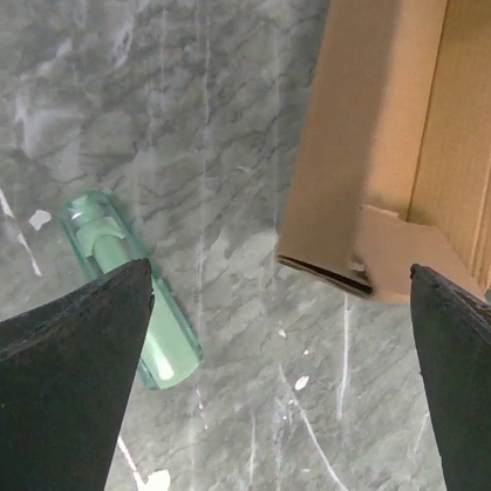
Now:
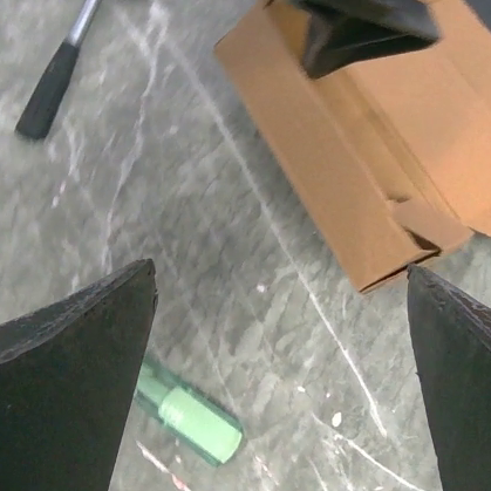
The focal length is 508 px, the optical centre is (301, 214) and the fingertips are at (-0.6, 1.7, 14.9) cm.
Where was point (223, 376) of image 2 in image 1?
[203, 279]
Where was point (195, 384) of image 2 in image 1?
[165, 274]
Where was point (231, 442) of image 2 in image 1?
[183, 368]
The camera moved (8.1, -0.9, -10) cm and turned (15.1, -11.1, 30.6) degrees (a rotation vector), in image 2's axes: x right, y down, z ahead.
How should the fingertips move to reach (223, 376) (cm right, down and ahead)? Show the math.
Same point in image 1: (203, 279)
Lens distortion: small
With the camera's turn undone = (203, 279) rotated by (-15.1, 11.1, -30.6) degrees = (381, 434)
Shift in x = 381 - 223 = 158 px
Pixels from centre = 381 - 301 = 80 px
Depth = (focal length × move right - pixels from centre × move ahead) / shift = (508 × 8.1 - 80 × (-10)) / 158 = (4114.8 - (-800)) / 158 = 4914.8 / 158 = 31.1 cm
Right of the camera = (x - centre x) × depth / focal length = (223 - 301) × 31.1 / 508 = -4.8 cm
Down from the camera = (y - centre y) × depth / focal length = (376 - 214) × 31.1 / 508 = 9.9 cm
Offset = (right, down, depth) - fingertips = (-4.8, 9.9, 31.1) - (-0.6, 1.7, 14.9) = (-4.2, 8.2, 16.2) cm
Between the fingers? no
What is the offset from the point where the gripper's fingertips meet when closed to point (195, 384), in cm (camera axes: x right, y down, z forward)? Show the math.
Same point in image 1: (165, 274)
Lens distortion: small
With the camera's turn undone = (165, 274) rotated by (-15.1, 11.1, -30.6) degrees = (344, 448)
Shift in x = 344 - 195 = 149 px
Pixels from centre = 344 - 301 = 43 px
Depth = (focal length × move right - pixels from centre × move ahead) / shift = (508 × 8.1 - 43 × (-10)) / 149 = (4114.8 - (-430)) / 149 = 4544.8 / 149 = 30.5 cm
Right of the camera = (x - centre x) × depth / focal length = (195 - 301) × 30.5 / 508 = -6.4 cm
Down from the camera = (y - centre y) × depth / focal length = (384 - 214) × 30.5 / 508 = 10.2 cm
Offset = (right, down, depth) - fingertips = (-6.4, 10.2, 30.5) - (-0.6, 1.7, 14.9) = (-5.8, 8.5, 15.6) cm
Between the fingers? no
